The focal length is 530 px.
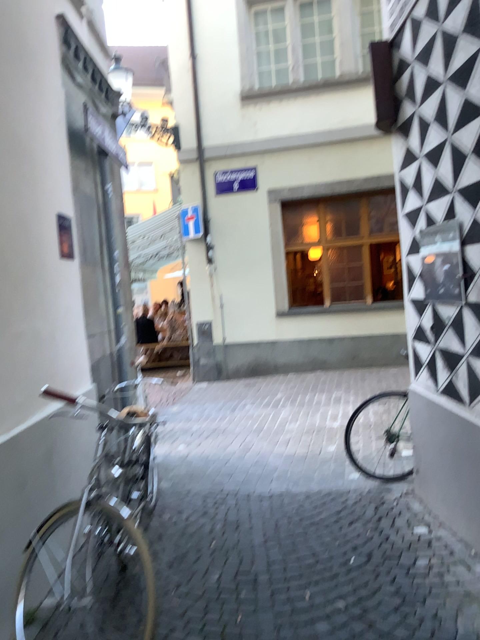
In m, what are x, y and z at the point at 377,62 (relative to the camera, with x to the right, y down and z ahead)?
(0.85, -1.53, 3.25)

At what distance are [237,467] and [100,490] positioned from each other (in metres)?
2.70

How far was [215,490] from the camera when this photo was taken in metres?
3.95

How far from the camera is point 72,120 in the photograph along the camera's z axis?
3.75 meters

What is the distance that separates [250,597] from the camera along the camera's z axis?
8.02 ft

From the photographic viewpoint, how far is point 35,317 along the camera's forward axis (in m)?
2.77

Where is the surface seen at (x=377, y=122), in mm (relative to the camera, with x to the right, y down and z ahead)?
(855, -1175, 3281)

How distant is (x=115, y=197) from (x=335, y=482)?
2937 millimetres

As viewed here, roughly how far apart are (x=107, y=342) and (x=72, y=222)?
1.07 metres

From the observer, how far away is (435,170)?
8.92 feet

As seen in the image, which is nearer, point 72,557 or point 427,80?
point 72,557

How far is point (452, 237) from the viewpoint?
103 inches

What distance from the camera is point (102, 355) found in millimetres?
4047

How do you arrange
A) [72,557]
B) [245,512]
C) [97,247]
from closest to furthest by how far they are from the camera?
1. [72,557]
2. [245,512]
3. [97,247]

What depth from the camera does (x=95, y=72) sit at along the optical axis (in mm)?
4273

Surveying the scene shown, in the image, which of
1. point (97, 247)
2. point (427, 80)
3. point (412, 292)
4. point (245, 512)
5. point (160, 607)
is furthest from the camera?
point (97, 247)

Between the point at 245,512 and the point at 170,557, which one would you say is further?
the point at 245,512

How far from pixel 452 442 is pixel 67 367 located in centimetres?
224

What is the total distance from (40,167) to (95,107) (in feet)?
4.98

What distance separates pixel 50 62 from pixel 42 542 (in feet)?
8.98

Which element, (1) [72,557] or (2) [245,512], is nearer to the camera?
(1) [72,557]

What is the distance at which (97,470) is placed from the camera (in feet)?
6.36

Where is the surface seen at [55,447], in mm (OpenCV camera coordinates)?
(-970, 710, 2805)
